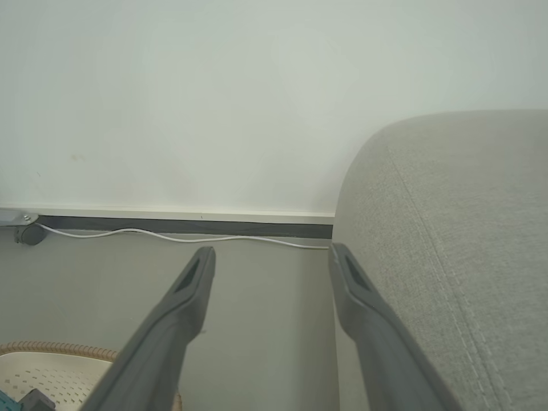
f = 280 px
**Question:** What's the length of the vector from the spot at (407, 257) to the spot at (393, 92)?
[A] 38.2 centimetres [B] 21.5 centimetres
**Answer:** [A] 38.2 centimetres

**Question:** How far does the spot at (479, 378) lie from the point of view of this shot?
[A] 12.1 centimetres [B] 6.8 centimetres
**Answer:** [A] 12.1 centimetres

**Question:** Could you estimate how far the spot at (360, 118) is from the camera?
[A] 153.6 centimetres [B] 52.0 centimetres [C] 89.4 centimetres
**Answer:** [B] 52.0 centimetres

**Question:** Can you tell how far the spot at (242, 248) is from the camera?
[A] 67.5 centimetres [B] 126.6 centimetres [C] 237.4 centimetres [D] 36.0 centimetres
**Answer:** [A] 67.5 centimetres

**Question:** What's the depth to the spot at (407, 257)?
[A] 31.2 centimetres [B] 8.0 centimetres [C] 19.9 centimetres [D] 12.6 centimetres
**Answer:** [C] 19.9 centimetres

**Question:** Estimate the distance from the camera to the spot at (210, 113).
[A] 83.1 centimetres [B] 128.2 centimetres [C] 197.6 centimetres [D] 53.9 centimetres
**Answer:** [D] 53.9 centimetres

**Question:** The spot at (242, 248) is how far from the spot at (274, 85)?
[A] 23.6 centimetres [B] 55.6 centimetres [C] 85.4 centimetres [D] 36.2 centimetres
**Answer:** [D] 36.2 centimetres

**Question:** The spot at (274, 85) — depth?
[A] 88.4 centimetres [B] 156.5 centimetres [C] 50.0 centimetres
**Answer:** [C] 50.0 centimetres

